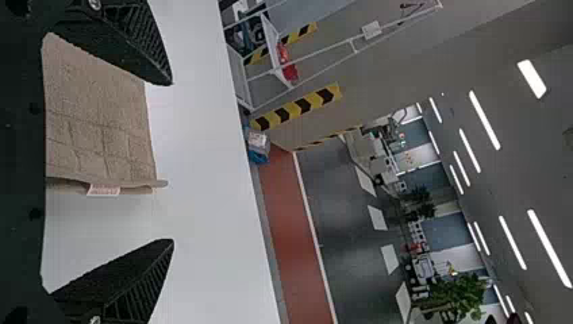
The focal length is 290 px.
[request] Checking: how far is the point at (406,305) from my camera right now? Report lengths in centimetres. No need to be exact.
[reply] 681 cm.
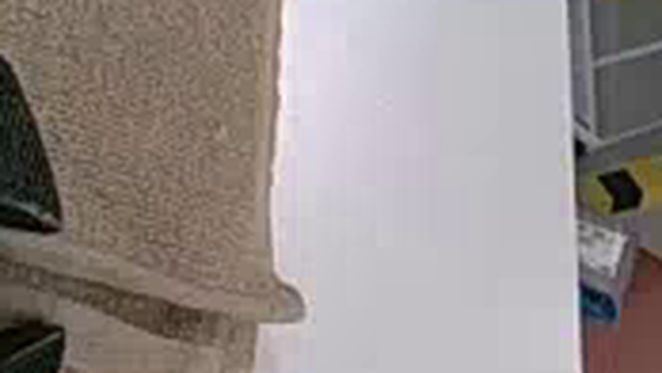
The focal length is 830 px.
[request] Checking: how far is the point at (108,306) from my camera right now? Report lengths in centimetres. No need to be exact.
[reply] 23 cm.
